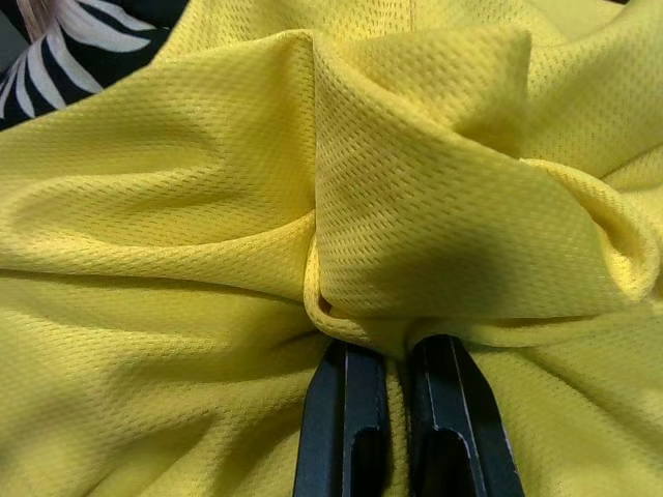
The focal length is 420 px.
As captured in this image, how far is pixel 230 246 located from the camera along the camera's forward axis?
0.074 meters

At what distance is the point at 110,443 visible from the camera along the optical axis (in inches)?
2.99

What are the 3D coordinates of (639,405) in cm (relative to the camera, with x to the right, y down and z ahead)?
(6.1, 3.1, 8.4)

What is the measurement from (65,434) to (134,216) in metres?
0.041

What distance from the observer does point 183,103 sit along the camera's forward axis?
2.72 inches

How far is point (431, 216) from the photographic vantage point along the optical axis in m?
0.057

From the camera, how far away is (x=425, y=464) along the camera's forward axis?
0.071 metres

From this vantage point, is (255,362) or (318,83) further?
(255,362)

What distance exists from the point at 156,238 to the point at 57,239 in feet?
0.058

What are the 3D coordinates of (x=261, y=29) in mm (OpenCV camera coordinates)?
(-16, -48, 90)

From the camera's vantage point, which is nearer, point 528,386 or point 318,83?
point 318,83

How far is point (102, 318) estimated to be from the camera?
0.079 metres

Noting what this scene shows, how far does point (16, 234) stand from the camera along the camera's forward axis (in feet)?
0.246

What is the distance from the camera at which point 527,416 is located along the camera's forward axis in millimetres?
87

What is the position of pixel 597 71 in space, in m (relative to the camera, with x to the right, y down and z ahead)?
(0.044, -0.030, 0.070)

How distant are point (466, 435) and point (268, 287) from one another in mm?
42

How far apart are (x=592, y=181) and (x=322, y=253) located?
0.046 meters

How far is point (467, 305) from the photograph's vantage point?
0.073 metres

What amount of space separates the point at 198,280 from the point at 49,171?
0.121ft

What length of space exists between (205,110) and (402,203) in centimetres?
3.7
